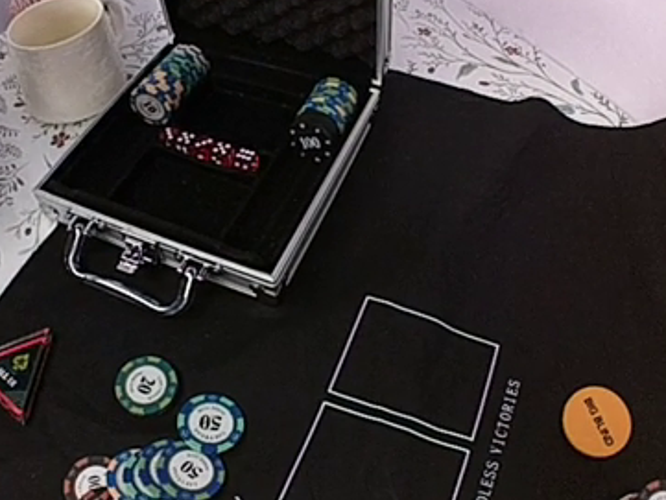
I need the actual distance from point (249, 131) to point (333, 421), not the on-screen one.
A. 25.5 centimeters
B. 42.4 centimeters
A
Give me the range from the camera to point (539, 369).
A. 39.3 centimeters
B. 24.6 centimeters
A
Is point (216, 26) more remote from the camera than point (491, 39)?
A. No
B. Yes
A
